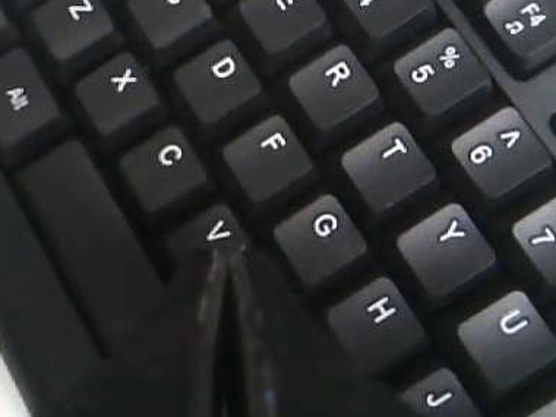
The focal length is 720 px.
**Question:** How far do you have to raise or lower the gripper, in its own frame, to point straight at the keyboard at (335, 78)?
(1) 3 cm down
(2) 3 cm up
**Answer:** (2)

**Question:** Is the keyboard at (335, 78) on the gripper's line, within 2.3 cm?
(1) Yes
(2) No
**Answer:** (2)

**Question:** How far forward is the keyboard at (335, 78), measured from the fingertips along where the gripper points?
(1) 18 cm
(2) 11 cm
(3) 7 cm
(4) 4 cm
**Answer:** (4)

